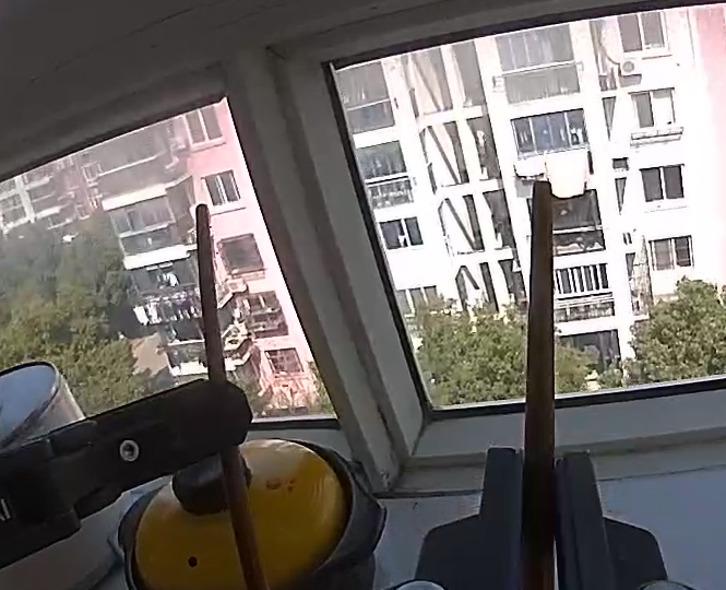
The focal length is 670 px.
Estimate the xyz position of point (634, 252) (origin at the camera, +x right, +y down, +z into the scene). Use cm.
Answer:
(18.4, -2.9, 43.2)

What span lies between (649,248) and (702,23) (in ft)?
0.519

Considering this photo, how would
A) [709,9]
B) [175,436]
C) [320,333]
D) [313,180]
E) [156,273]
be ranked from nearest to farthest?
[175,436]
[709,9]
[313,180]
[320,333]
[156,273]

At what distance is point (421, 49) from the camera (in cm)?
41.0

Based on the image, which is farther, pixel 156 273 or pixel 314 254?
pixel 156 273

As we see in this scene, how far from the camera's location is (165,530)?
38.8cm

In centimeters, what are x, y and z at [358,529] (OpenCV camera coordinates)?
(-0.7, 13.3, 37.0)

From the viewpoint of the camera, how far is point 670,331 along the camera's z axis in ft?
1.477

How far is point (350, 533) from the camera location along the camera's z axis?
36.9 centimetres

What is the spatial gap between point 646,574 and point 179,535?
349 millimetres

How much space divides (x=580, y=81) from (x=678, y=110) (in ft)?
0.216

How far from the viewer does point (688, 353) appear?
0.454 meters

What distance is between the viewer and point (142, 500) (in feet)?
1.478

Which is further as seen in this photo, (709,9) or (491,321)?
(491,321)

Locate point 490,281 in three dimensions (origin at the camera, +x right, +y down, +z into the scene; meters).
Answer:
(0.091, -0.010, 0.473)

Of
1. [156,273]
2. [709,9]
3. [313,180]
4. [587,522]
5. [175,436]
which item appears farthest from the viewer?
[156,273]

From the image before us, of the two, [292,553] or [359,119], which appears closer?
[292,553]

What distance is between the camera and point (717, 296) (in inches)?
16.79

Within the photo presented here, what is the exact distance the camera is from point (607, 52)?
37.6 cm

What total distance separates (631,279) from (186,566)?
1.138 ft

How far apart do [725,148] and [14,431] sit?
53.8cm

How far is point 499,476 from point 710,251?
377mm

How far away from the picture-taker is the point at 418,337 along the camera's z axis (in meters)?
0.511
